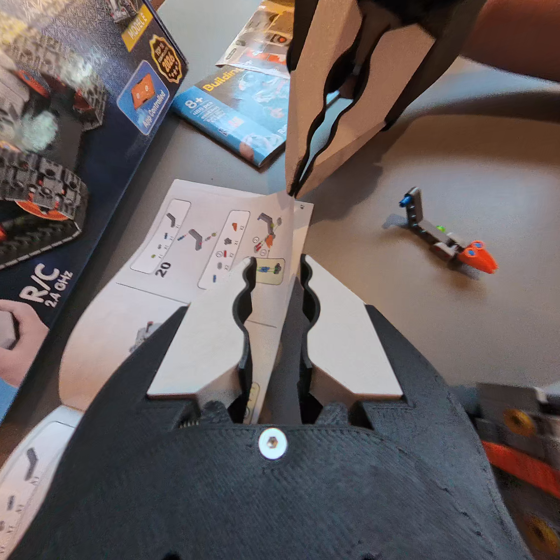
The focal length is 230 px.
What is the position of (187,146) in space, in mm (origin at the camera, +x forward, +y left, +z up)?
(222, 88, 126)

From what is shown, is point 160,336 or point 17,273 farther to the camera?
point 17,273

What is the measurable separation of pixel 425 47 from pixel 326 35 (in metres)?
0.051

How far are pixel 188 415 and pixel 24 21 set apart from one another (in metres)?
0.220

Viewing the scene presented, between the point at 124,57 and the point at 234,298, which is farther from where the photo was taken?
the point at 124,57

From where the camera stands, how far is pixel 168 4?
0.307 meters

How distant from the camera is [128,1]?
17.3 cm

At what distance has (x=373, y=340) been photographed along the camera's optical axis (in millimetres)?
79

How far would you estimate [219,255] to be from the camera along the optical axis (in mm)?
181

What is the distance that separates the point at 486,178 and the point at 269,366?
0.233 m

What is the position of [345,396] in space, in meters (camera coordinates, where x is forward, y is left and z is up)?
(0.064, -0.018, -0.032)

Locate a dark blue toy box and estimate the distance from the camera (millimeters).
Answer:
[60,151], 144 millimeters

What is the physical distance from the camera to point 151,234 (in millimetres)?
190

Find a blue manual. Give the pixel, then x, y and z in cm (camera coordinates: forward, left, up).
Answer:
[236, 121], at (22.3, 4.1, 15.1)

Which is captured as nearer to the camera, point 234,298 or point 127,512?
point 127,512

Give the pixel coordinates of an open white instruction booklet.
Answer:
(194, 242)

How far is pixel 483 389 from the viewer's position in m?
0.120

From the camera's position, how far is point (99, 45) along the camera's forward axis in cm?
15.8

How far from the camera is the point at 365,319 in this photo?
0.087 metres

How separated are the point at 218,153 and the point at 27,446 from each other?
240 mm
